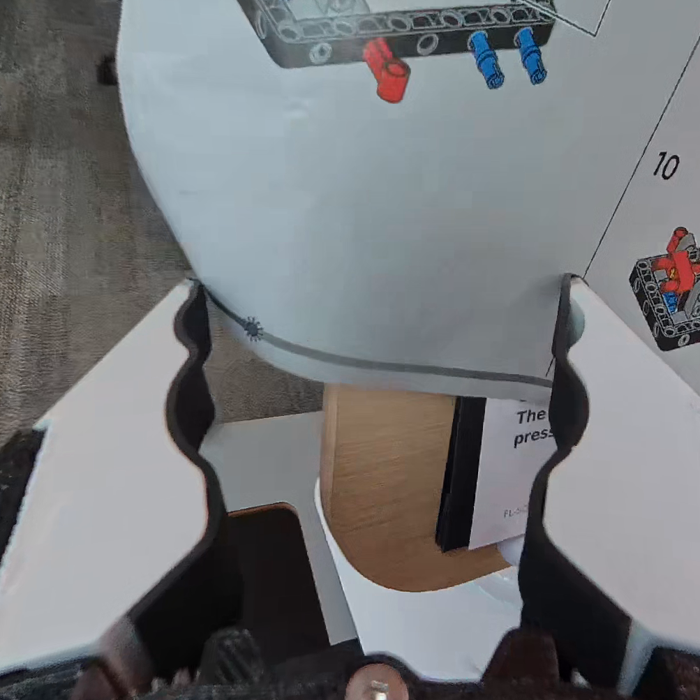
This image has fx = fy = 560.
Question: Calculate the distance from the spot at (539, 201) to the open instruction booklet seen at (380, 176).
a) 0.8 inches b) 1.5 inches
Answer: b

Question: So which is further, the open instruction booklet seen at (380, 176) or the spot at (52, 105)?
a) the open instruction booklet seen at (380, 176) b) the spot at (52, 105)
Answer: b

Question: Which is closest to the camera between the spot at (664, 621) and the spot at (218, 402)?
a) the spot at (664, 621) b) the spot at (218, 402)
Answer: a

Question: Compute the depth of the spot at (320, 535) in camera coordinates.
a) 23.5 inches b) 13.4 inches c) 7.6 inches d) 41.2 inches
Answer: b

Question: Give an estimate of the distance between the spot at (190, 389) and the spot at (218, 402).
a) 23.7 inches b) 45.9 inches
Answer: b

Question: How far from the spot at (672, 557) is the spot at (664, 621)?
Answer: 0.4 inches

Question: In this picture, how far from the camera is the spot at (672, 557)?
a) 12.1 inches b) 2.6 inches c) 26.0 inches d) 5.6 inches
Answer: b

